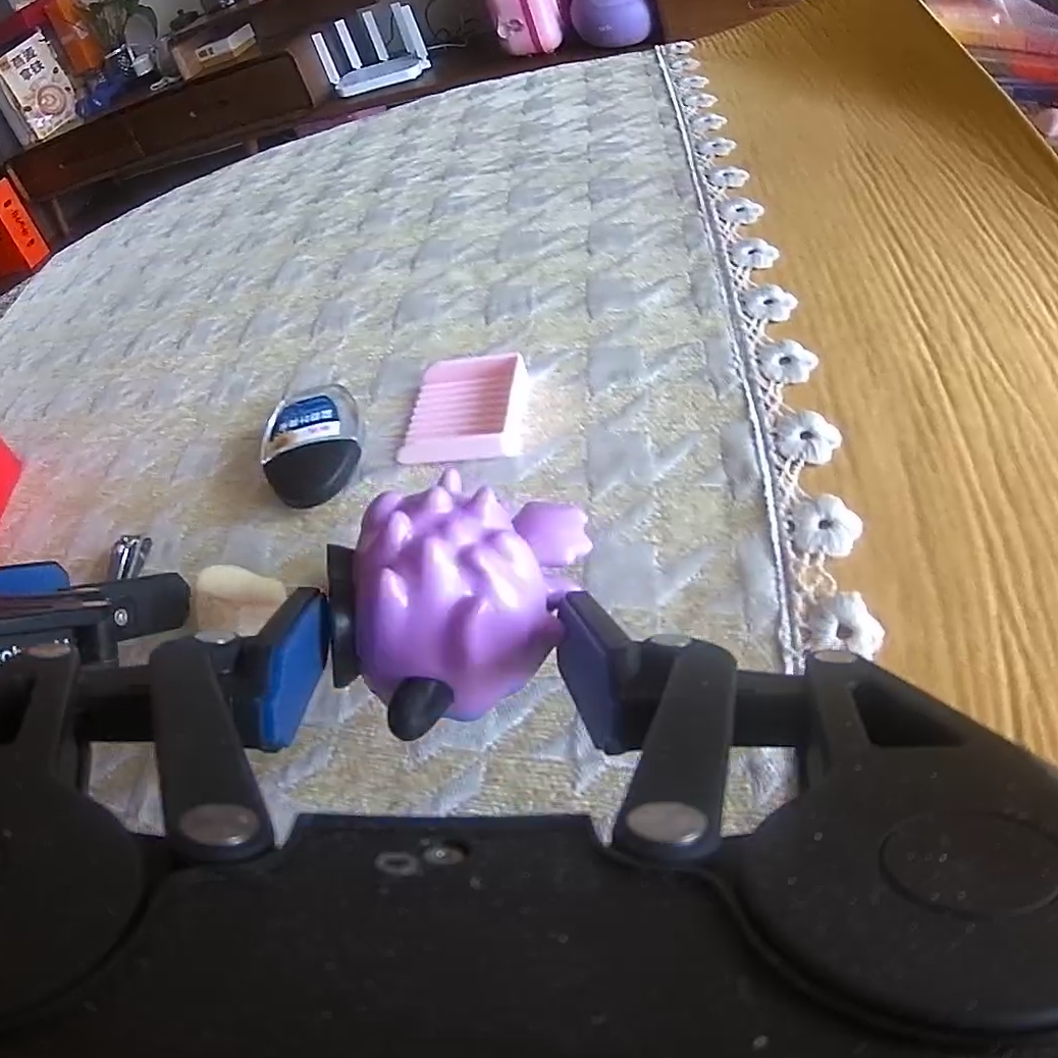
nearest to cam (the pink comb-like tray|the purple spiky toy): The purple spiky toy
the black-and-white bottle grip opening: 4 cm
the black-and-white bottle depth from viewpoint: 26 cm
